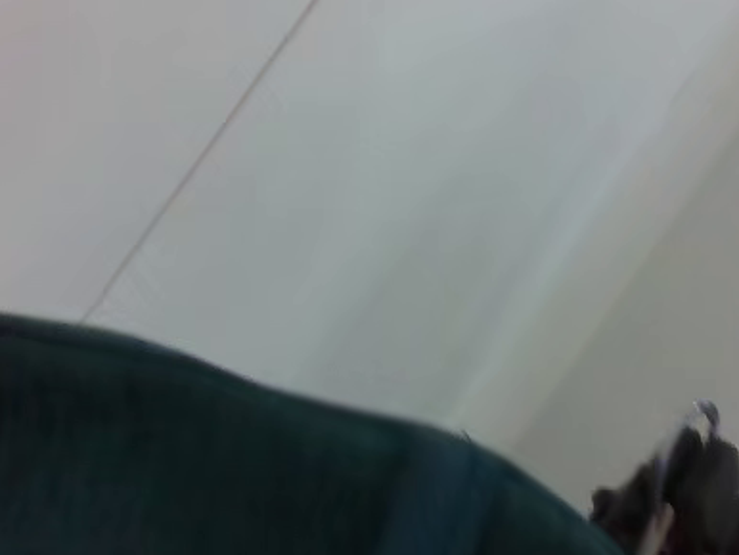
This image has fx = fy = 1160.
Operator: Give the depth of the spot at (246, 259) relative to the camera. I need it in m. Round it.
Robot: 0.75 meters.
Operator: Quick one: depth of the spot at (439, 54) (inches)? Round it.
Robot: Depth: 32 inches.
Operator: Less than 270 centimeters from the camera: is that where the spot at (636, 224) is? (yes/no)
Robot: Yes
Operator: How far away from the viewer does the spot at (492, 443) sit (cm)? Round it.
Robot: Approximately 143 centimeters.
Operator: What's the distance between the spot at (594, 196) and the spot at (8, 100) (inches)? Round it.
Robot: They're about 32 inches apart.
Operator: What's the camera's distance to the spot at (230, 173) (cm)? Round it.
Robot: It's 69 centimeters away.
